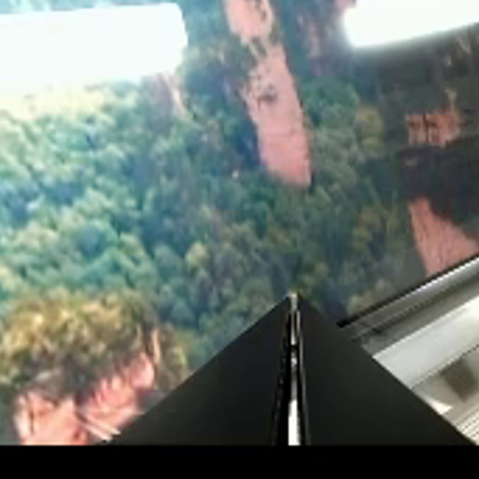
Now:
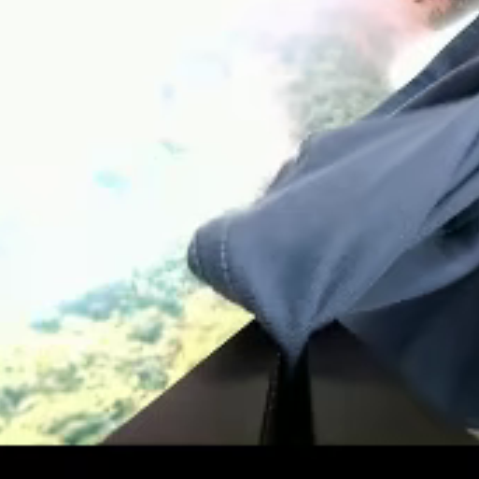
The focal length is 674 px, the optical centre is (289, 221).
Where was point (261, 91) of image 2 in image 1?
out of view
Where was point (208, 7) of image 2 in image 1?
out of view
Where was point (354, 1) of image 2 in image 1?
out of view
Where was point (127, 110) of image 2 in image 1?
out of view
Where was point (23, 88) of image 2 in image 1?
out of view
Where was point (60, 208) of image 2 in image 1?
out of view
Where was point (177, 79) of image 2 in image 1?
out of view
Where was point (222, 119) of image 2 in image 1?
out of view
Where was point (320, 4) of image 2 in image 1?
out of view
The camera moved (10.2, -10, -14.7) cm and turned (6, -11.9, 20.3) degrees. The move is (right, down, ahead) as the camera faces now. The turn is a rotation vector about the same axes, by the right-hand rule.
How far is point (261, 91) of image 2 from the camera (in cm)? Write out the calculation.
Match in image 1: out of view, so can't triangulate
Depth by eye ≈ 68.5 cm
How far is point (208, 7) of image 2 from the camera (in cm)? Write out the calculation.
Match in image 1: out of view, so can't triangulate
Depth by eye ≈ 68.5 cm
